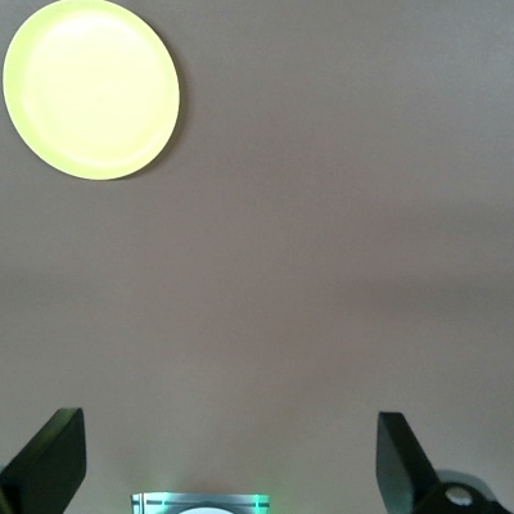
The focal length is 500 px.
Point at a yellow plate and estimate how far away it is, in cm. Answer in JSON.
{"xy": [90, 77], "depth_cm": 53.3}
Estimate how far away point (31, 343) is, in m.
0.63
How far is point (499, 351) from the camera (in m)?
0.65
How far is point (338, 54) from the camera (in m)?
0.54
